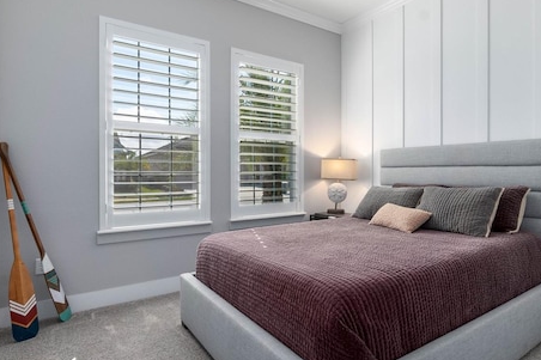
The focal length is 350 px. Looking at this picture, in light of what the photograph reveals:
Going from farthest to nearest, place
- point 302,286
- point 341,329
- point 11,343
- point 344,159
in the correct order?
point 344,159 → point 11,343 → point 302,286 → point 341,329

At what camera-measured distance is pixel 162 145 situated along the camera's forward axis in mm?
3163

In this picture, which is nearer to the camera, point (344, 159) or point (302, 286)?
point (302, 286)

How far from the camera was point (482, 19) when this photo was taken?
8.98ft

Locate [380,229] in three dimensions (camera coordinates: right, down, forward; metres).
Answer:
(0.82, 0.36, 2.51)

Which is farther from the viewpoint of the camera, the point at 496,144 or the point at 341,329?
the point at 496,144

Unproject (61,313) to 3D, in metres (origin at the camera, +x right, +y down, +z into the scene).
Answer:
(-1.45, 0.95, 2.66)

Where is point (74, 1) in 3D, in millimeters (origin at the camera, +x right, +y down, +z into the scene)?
(-1454, -1347, 2839)

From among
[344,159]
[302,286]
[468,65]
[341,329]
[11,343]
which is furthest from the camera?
[344,159]

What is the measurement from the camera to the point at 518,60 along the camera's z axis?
2.52 metres

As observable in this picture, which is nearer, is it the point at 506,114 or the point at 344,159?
the point at 506,114

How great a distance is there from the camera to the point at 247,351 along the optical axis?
1.57 m

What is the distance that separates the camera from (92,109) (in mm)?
2904

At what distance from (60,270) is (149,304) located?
69 centimetres

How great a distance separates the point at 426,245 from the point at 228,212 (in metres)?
2.06

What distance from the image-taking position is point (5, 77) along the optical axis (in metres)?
2.62

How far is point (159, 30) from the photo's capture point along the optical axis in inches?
124

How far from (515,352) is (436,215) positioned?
958mm

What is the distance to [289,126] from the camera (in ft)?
12.9

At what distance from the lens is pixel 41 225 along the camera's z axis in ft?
8.98

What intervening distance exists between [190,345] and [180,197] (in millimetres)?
1371

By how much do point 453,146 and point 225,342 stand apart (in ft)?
7.85

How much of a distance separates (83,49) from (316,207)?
269 cm
